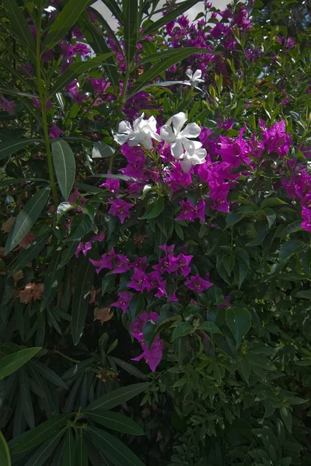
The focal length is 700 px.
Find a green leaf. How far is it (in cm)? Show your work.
Location: (81, 297)
Opposite edges: (75, 344), (86, 257)
Size in the image = sqrt((86 - 75)^2 + (344 - 257)^2) = 88 px
Real size: about 10.6 cm
Distance = focal length * real size / size in the image = 700 * 10.6 / 88 = 84.3 cm
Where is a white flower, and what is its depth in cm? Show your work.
Location: (178, 133)
Opposite edges: (172, 155), (184, 113)
Size in the image = sqrt((184 - 172)^2 + (155 - 113)^2) = 44 px
Real size: about 4.6 cm
Distance = focal length * real size / size in the image = 700 * 4.6 / 44 = 73.2 cm
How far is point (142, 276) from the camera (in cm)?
77.8
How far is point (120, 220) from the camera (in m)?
0.798
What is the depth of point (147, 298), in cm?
78.8
